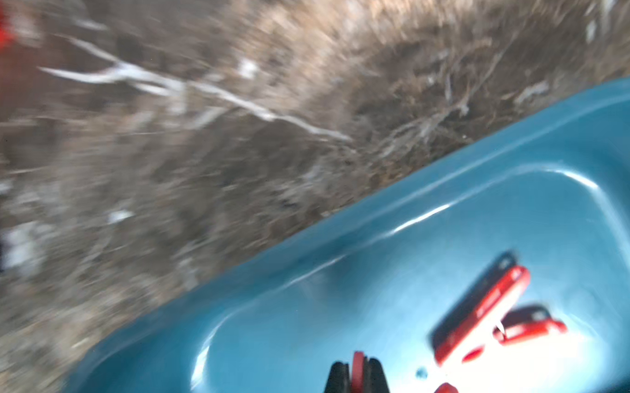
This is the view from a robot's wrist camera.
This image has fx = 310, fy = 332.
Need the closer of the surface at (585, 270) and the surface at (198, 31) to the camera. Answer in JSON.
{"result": "surface at (585, 270)"}
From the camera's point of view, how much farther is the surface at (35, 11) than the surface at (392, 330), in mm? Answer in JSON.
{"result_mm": 44}
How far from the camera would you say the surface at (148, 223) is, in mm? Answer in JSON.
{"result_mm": 176}
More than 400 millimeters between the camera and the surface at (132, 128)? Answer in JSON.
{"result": false}
